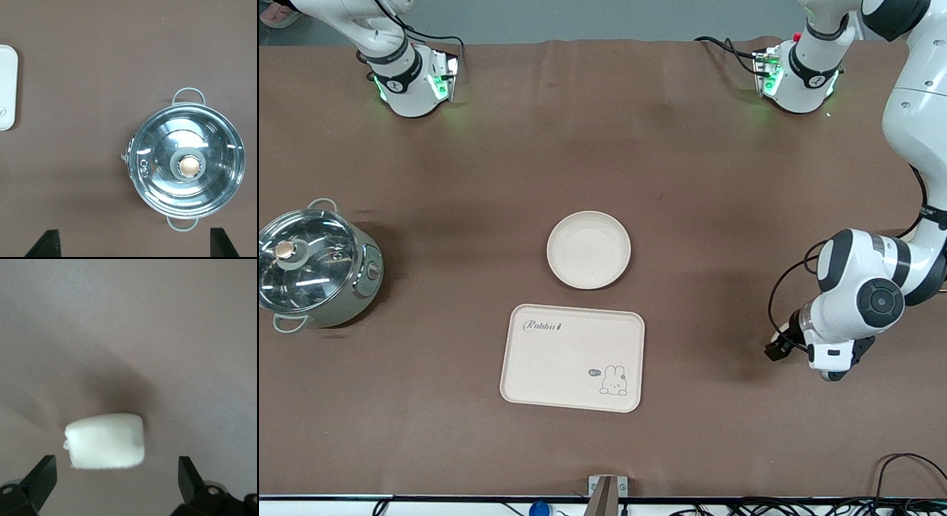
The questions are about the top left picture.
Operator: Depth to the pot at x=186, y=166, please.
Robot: 47.0 centimeters
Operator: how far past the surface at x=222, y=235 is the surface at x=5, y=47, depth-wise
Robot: 56.9 centimeters
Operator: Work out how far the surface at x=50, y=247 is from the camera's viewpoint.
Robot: 13.6 centimeters
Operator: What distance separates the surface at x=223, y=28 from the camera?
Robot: 63.8 centimeters
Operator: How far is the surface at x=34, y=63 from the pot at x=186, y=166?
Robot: 48.3 centimeters
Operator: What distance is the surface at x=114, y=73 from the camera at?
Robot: 67.1 centimeters
